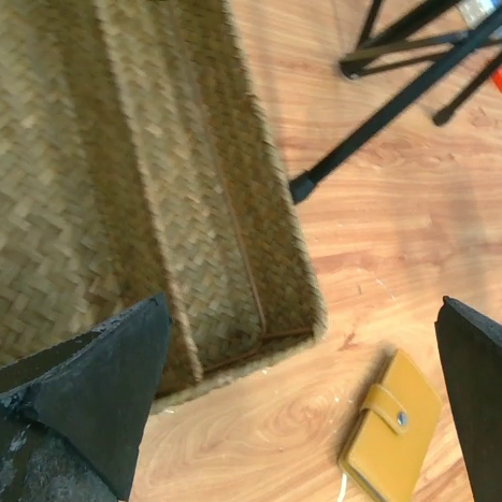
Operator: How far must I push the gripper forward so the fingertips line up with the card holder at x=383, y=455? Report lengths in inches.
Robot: 0.6 in
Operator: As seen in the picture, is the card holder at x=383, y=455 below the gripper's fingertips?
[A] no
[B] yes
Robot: [B]
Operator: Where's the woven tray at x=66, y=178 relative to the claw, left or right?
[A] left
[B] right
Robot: [A]
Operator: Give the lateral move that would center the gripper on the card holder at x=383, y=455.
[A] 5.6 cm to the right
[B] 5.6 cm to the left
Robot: [A]
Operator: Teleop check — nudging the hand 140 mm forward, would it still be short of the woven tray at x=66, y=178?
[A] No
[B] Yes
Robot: [A]
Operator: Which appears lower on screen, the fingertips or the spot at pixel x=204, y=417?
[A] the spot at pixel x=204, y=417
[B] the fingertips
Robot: [A]
